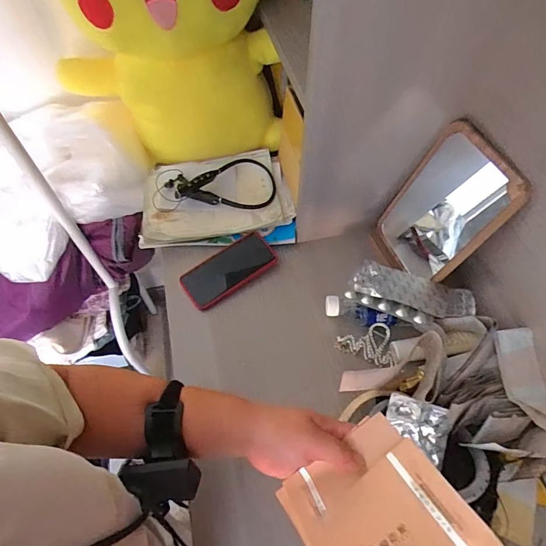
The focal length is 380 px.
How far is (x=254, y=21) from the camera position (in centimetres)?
62.1

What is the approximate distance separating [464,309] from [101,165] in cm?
69.8

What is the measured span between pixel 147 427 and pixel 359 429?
20.8 cm

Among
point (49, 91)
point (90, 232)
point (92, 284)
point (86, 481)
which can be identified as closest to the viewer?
point (86, 481)

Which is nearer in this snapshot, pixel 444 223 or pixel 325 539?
pixel 325 539

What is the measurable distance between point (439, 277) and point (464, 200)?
3.452 ft

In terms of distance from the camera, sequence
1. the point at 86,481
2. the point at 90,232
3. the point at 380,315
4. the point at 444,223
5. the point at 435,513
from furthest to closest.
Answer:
the point at 444,223, the point at 90,232, the point at 380,315, the point at 435,513, the point at 86,481

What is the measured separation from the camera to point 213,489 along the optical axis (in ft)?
1.760

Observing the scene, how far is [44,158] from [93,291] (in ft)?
1.208

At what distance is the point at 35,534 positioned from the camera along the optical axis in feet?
0.729

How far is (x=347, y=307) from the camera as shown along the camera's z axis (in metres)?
0.600

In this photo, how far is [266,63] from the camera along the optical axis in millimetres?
657

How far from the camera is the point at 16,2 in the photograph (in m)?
0.593

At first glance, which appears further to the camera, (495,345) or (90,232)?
(90,232)

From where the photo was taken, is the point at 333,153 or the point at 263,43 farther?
the point at 263,43

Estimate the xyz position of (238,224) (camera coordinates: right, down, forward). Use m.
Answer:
(-0.063, -0.088, 0.699)

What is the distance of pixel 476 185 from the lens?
1425 mm

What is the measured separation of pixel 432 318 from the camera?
54.4 centimetres

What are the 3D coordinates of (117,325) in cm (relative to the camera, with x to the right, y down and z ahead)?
(-42.9, 14.6, 104.8)

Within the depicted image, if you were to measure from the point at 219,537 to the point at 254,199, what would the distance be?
21.67 inches

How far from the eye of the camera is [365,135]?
0.546 metres

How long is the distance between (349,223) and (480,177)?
3.207 feet

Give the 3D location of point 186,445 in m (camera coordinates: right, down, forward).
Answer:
(-0.084, 0.168, 0.370)
